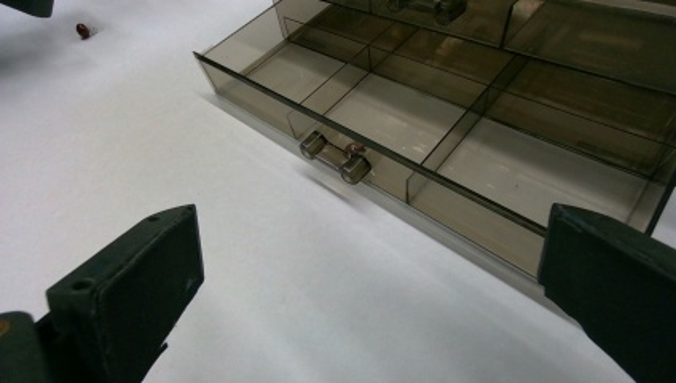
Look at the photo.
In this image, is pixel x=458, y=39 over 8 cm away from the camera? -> Yes
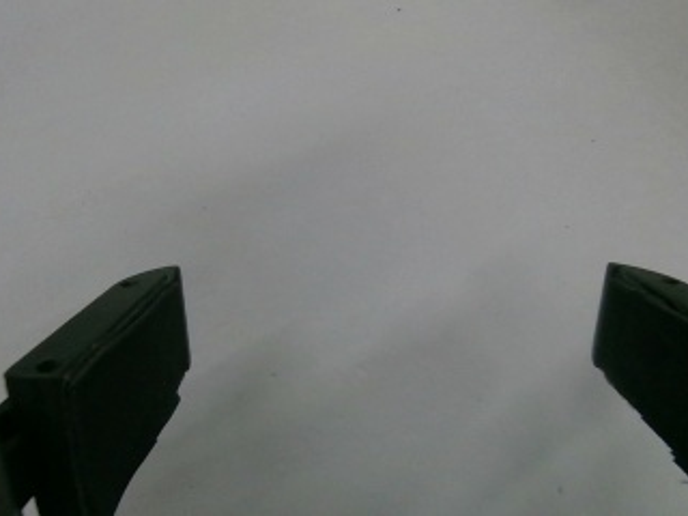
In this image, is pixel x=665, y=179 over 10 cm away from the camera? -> Yes
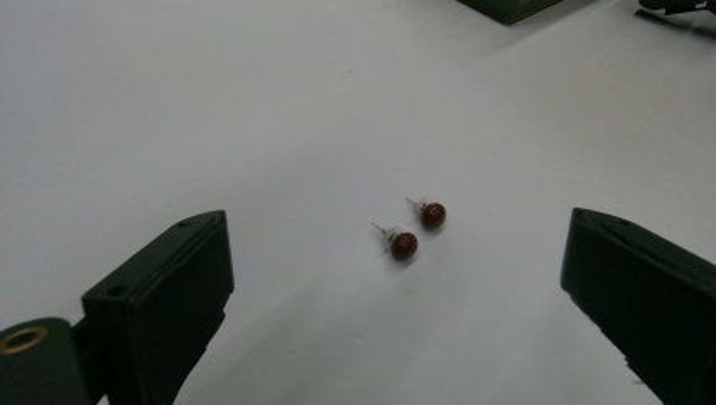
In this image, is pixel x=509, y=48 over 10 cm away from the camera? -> Yes
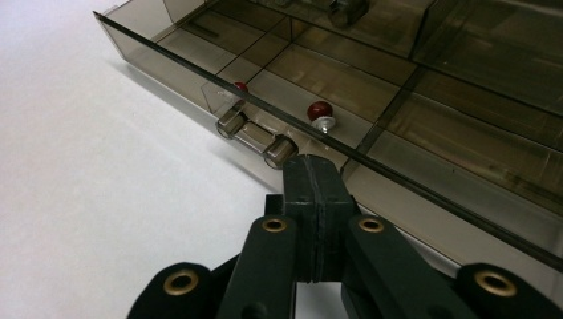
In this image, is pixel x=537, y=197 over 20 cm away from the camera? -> No
